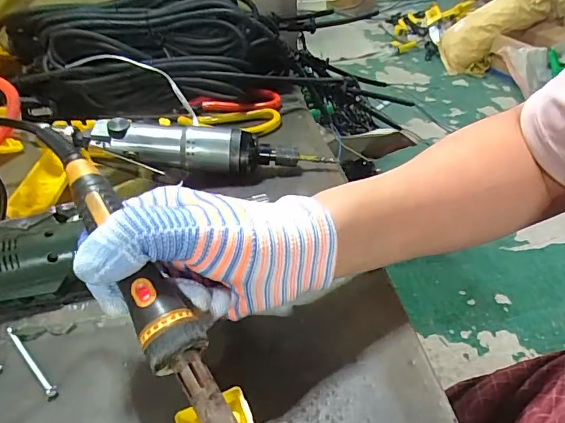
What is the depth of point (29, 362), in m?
0.259
